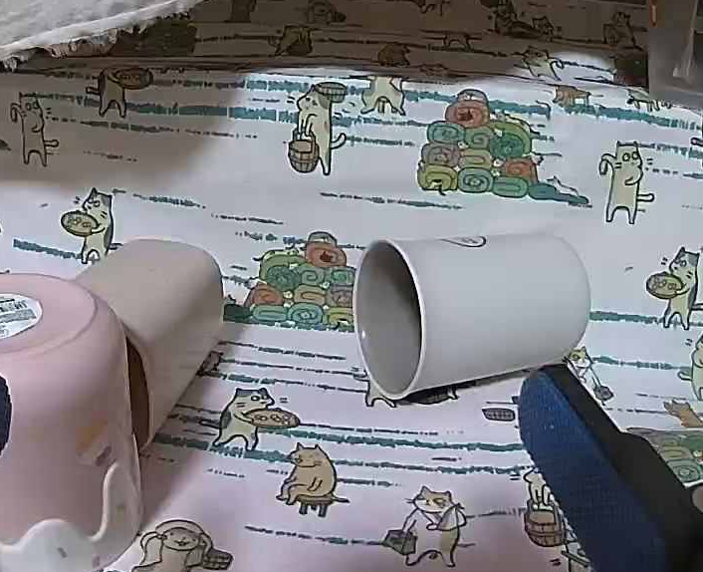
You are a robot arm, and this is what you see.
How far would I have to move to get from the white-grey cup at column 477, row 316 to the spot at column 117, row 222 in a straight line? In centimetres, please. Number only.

24.3

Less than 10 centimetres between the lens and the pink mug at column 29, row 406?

no

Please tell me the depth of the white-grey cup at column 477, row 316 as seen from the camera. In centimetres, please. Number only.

28.6

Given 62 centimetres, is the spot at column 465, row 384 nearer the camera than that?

yes

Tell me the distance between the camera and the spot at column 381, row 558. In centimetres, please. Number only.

21.6

